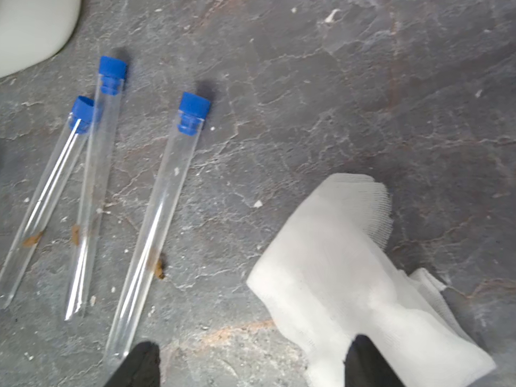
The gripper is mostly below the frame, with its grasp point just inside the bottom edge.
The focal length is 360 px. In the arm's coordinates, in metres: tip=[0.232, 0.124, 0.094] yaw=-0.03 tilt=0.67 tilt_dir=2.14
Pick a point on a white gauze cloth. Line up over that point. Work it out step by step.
White gauze cloth: pixel (332, 290)
Spot straight below the gripper: (310, 303)
Offset right in the picture ≈ 0.010 m
Offset up in the picture ≈ 0.007 m
Picture right, in the arm's axes = (cos(yaw), sin(yaw)) = (cos(-0.03), sin(-0.03)) = (1.000, -0.030)
Picture up, in the arm's axes = (-sin(yaw), cos(yaw)) = (0.030, 1.000)
Move = offset right × picture right + offset up × picture up = 0.010 × (1.000, -0.030) + 0.007 × (0.030, 1.000) = (0.010, 0.007) m
New position = tip + move = (0.232, 0.124) + (0.010, 0.007) = (0.242, 0.131) m
Distance to move = √(0.010² + 0.007²) = 0.012 m
Lined up before moving (within 0.02 m)? 0.012 < 0.02, so yes
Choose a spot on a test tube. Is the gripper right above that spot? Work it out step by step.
Test tube: pixel (66, 153)
Spot straight below the gripper: (310, 303)
Offset right in the picture ≈ -0.176 m
Offset up in the picture ≈ 0.070 m
Picture right, in the arm's axes = (cos(yaw), sin(yaw)) = (cos(-0.03), sin(-0.03)) = (1.000, -0.030)
Picture up, in the arm's axes = (-sin(yaw), cos(yaw)) = (0.030, 1.000)
Move = offset right × picture right + offset up × picture up = -0.176 × (1.000, -0.030) + 0.070 × (0.030, 1.000) = (-0.174, 0.075) m
New position = tip + move = (0.232, 0.124) + (-0.174, 0.075) = (0.058, 0.199) m
Distance to move = √((-0.174)² + 0.075²) = 0.189 m
Lined up (within 0.02 m)? 0.189 ≥ 0.02, so no
